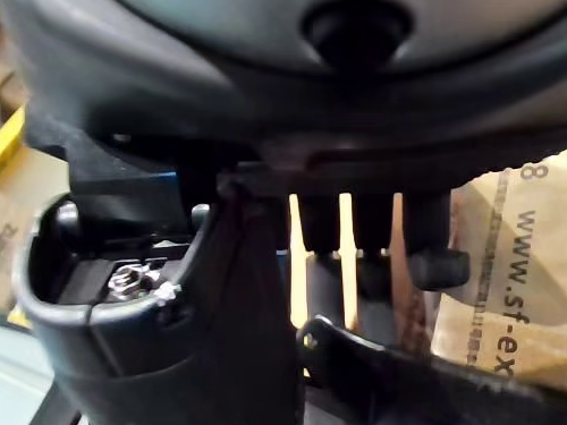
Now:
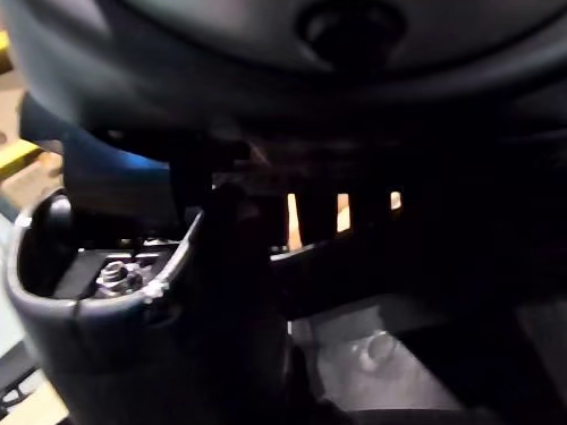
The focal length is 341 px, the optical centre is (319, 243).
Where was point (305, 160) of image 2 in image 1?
on the gripper
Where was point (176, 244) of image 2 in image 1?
moved
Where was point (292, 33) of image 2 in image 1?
on the gripper
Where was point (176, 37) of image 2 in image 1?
on the gripper
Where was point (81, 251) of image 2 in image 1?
moved
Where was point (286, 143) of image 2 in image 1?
on the gripper
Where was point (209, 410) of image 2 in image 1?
on the gripper
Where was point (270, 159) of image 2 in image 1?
on the gripper
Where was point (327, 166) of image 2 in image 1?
on the gripper
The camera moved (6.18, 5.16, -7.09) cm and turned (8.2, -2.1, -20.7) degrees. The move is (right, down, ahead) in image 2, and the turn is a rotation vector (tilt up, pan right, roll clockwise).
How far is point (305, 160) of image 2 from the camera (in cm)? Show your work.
In image 1: it moves with the camera, so can't triangulate
Depth ≈ 6.4 cm
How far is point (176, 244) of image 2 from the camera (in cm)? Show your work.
In image 1: it moved, so can't triangulate
Depth ≈ 6.1 cm
